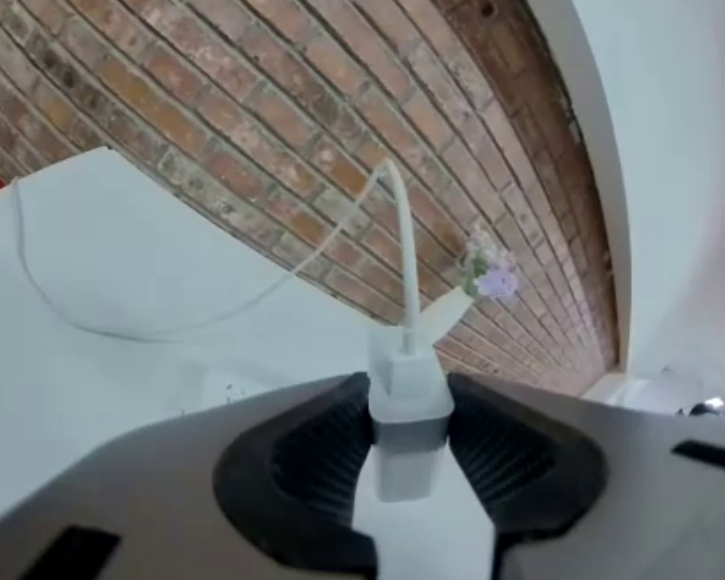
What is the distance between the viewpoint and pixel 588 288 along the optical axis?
0.90 m

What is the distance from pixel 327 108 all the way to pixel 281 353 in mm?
385

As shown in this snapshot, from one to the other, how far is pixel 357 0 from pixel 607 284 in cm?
141.0

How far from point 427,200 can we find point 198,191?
16.90 inches

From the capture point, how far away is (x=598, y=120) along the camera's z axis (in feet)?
1.13

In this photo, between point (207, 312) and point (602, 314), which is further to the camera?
point (602, 314)

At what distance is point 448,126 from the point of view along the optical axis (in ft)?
1.37

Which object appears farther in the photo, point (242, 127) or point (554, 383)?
point (554, 383)

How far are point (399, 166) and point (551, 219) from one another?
49.5cm

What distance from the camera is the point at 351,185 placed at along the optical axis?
461 mm

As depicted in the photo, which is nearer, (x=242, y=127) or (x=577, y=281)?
(x=242, y=127)

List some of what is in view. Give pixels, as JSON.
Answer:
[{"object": "small white charger", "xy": [410, 390]}, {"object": "white table", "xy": [6, 323]}]

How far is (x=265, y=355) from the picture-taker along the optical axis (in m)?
0.36

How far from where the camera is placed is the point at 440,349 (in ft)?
2.75

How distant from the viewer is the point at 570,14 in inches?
7.92

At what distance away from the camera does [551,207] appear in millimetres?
588

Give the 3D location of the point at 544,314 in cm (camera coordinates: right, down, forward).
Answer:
(70.1, 12.0, 90.2)

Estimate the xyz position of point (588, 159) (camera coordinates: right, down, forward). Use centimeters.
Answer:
(61.5, -34.4, 51.1)
